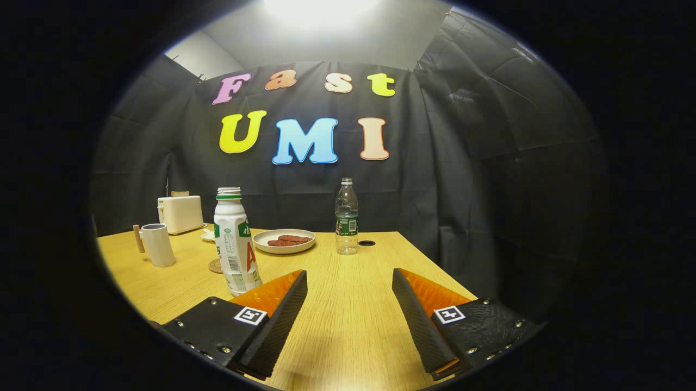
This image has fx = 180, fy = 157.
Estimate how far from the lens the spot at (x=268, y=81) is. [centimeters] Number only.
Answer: 87.7
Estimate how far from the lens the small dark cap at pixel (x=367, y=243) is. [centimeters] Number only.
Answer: 57.6
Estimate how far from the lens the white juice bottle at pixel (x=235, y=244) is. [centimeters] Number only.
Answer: 19.7
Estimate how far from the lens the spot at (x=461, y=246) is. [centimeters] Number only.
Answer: 70.3
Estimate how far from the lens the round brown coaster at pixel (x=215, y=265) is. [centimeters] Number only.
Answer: 30.1
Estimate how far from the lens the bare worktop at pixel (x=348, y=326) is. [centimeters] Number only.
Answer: 17.1
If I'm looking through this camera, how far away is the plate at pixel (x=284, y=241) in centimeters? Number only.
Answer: 50.9
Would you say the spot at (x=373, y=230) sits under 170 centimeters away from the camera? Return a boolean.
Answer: true
